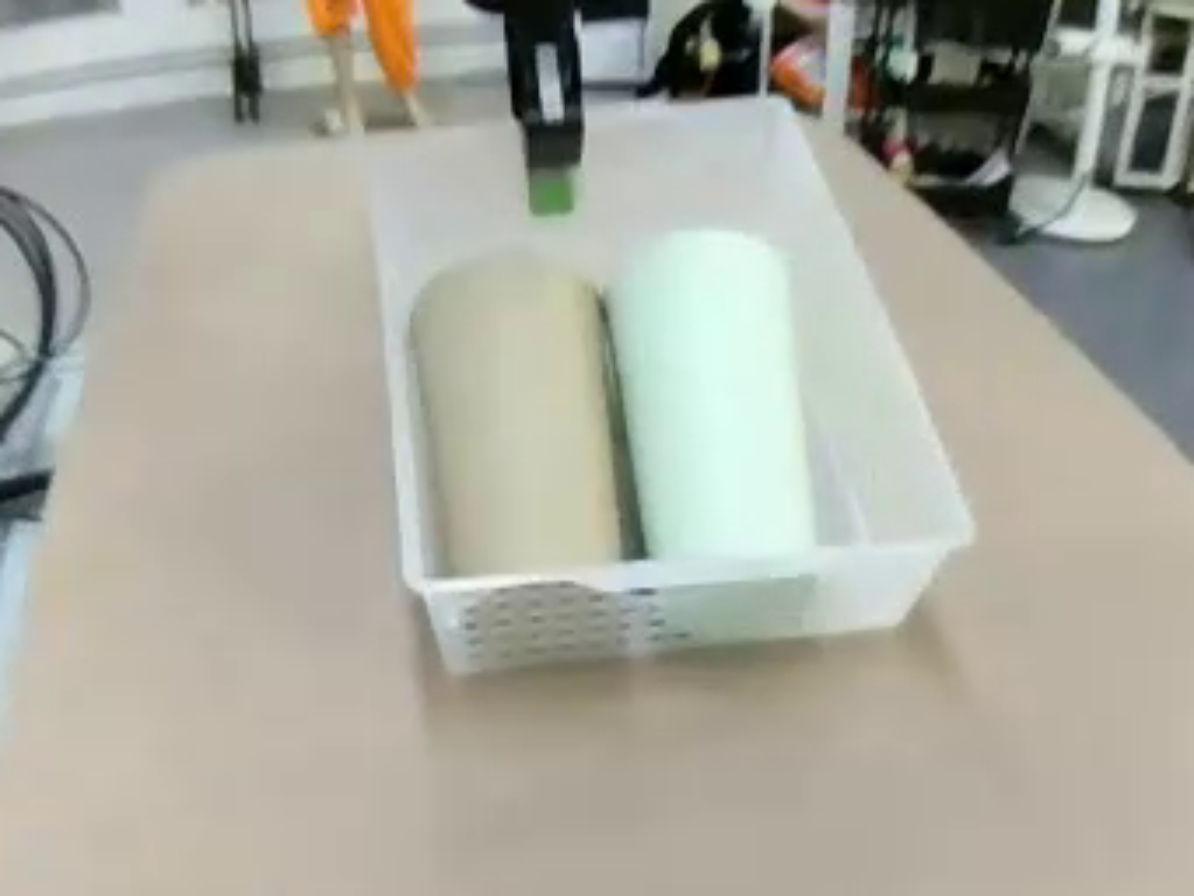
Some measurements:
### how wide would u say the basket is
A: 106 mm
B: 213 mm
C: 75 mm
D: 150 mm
B

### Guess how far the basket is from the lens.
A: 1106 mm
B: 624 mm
B

